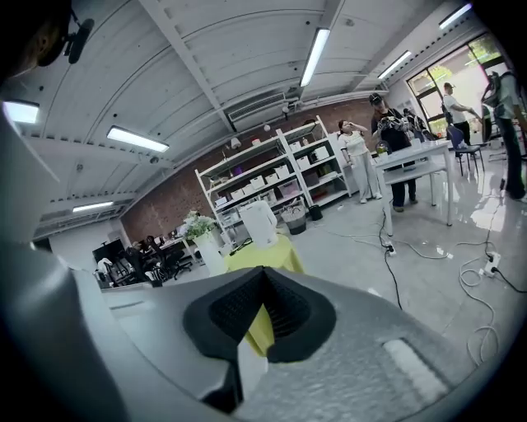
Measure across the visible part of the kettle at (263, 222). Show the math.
Actual span ≈ 17.1 cm
Endpoints: (247, 231), (275, 217)
Span in the image = √((275 − 247)² + (231 − 217)²) = 31 px
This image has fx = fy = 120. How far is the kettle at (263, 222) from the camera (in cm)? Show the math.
Distance = focal length × actual span / span in the image = 120 × 17.1 / 31 = 66.2 cm
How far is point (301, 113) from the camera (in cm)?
275.7
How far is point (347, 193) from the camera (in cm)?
249.8
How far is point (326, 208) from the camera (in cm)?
257.2
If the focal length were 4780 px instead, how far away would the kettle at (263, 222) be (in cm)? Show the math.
Distance = focal length × actual span / span in the image = 4780 × 17.1 / 31 = 2636.7 cm
